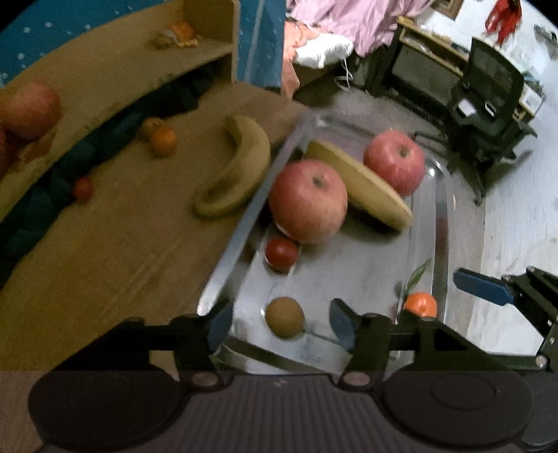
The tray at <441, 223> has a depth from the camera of 24.5 centimeters.
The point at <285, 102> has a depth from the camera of 32.1 centimeters.
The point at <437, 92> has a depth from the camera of 163.4 centimeters.
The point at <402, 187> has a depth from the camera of 23.0 centimeters.
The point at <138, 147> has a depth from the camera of 25.3 centimeters.
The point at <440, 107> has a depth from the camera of 168.3 centimeters.
